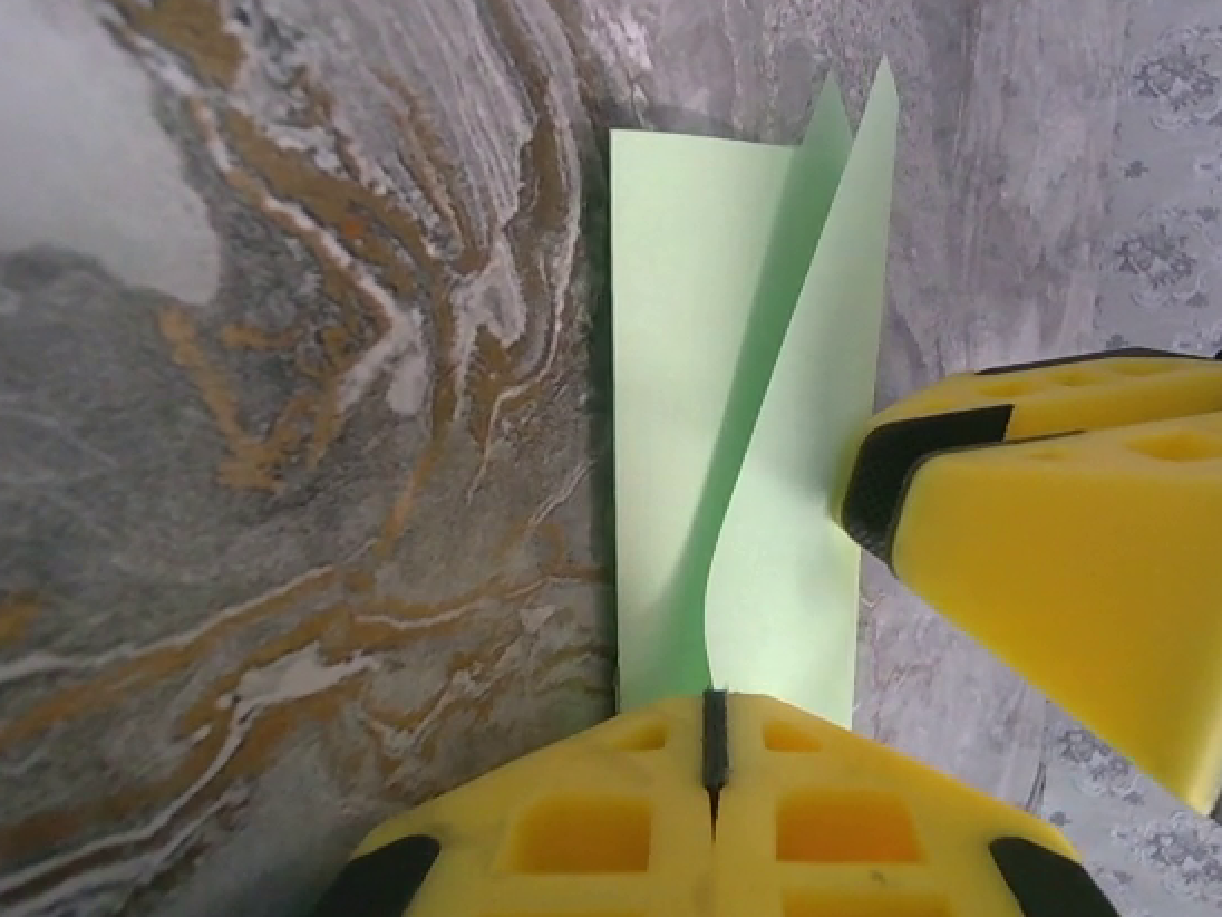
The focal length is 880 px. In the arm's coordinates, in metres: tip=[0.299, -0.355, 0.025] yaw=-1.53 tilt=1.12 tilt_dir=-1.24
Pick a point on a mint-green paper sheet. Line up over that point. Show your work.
Mint-green paper sheet: pixel (745, 248)
Spot straight below the gripper: (618, 721)
Offset right in the image ≈ 0.024 m
Offset up in the image ≈ 0.053 m
Image right, in the arm's axes = (cos(yaw), sin(yaw)) = (cos(-1.53), sin(-1.53)) = (0.041, -0.999)
Image up, in the arm's axes = (-sin(yaw), cos(yaw)) = (0.999, 0.041)
Move = offset right × image right + offset up × image up = 0.024 × (0.041, -0.999) + 0.053 × (0.999, 0.041) = (0.054, -0.022) m
Goal = tip + move = (0.299, -0.355) + (0.054, -0.022) = (0.353, -0.377) m
Length of the move = √(0.054² + (-0.022)²) = 0.058 m
Lined up to begin with (within 0.02 m)? 0.058 ≥ 0.02, so no
